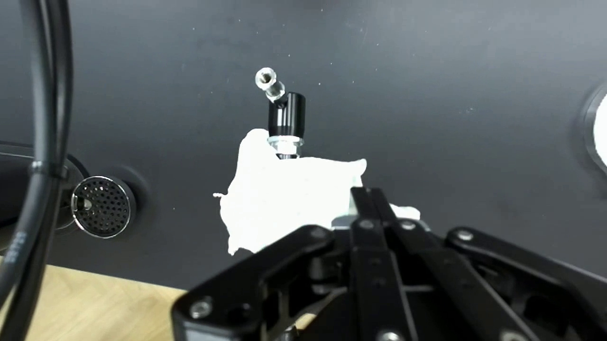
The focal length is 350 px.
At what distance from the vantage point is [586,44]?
0.443m

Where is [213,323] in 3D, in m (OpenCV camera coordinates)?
(-0.021, 0.035, 0.082)

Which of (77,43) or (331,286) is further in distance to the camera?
(77,43)

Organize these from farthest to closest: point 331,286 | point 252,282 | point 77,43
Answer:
point 77,43, point 331,286, point 252,282

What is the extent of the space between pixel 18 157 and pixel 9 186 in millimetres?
78

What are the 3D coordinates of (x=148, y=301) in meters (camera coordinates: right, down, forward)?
(-0.626, 0.519, 1.391)

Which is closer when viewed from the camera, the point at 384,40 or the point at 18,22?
the point at 384,40

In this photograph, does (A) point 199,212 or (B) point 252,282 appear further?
(A) point 199,212

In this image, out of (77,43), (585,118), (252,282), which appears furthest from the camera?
(77,43)

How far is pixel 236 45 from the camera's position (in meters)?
0.476

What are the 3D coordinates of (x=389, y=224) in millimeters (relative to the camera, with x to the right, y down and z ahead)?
(32, 20, 133)

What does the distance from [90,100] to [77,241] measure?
21.9cm

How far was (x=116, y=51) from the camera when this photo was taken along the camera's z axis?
1.609 ft

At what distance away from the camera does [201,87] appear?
0.489 meters

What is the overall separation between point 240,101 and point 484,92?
0.329m

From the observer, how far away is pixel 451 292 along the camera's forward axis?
0.284 feet

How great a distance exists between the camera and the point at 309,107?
0.481 metres

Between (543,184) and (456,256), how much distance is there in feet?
1.533

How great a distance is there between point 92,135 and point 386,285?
546mm

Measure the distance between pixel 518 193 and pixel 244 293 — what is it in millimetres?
496

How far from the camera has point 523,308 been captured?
4.07 inches

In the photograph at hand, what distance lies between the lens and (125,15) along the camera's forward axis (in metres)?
0.481

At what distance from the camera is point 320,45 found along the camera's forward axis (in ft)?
1.533
